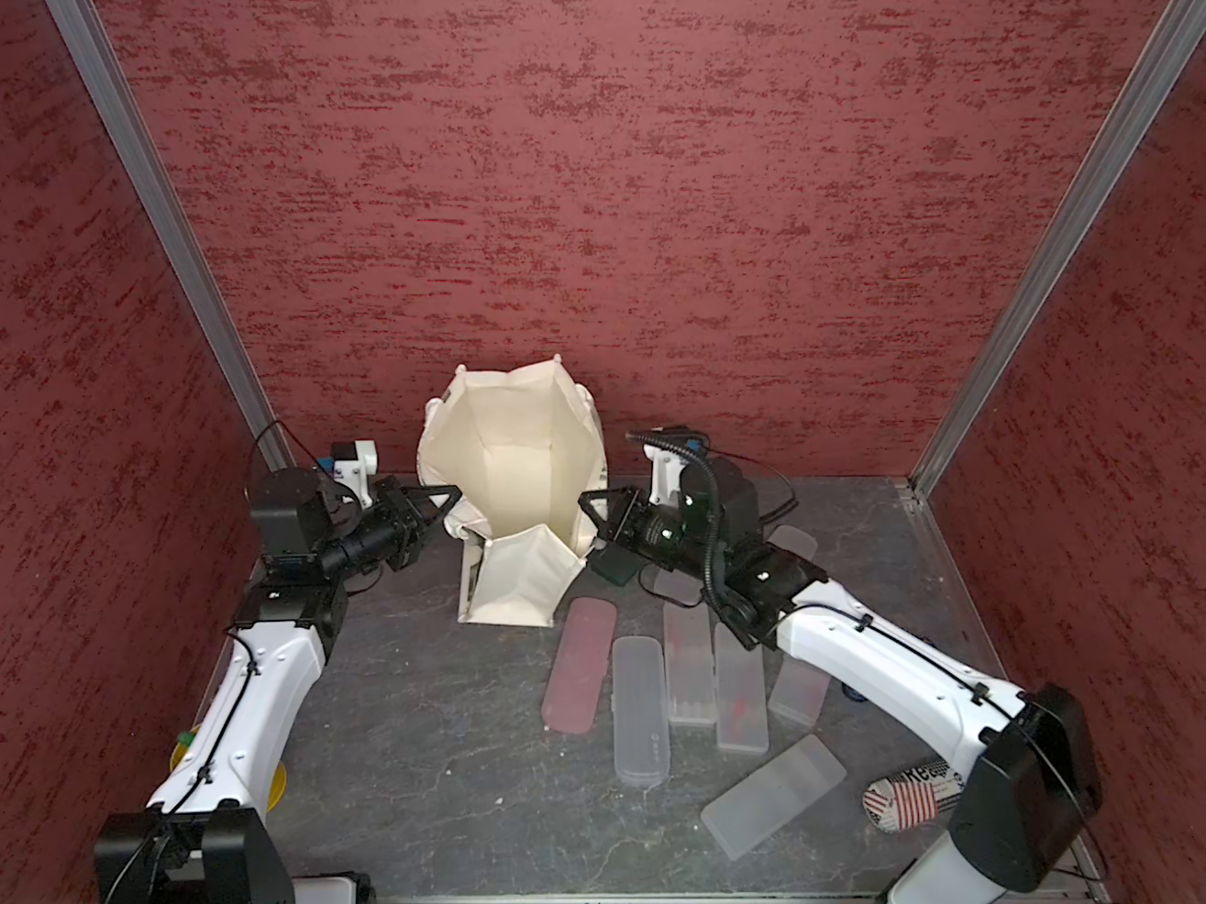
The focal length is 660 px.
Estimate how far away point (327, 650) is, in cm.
60.0
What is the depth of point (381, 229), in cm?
90.0
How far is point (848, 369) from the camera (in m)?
1.074
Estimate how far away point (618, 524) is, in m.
0.678
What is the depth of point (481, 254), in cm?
92.4
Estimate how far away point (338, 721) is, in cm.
93.4
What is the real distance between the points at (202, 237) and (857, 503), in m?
1.123
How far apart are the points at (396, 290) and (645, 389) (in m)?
0.416
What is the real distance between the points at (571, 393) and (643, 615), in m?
0.404
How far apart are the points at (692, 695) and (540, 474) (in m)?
0.402
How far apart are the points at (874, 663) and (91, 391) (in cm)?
87.1
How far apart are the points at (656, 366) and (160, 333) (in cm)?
70.8
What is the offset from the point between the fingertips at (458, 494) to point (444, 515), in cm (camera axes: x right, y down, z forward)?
-1.0, 2.6, -3.2
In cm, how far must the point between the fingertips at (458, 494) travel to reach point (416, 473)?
5.2
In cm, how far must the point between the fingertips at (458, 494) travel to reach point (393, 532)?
10.1
